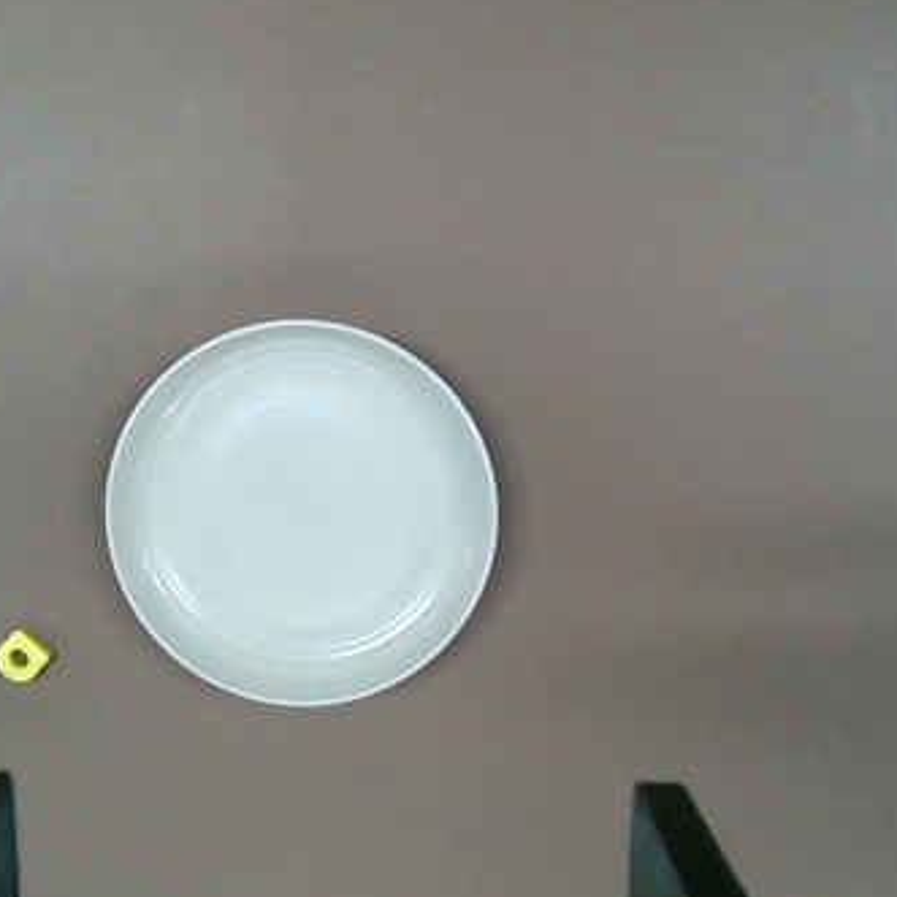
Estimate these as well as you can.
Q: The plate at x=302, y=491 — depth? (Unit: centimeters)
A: 54.8 cm.
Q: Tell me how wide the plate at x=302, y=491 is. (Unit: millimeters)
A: 198 mm.
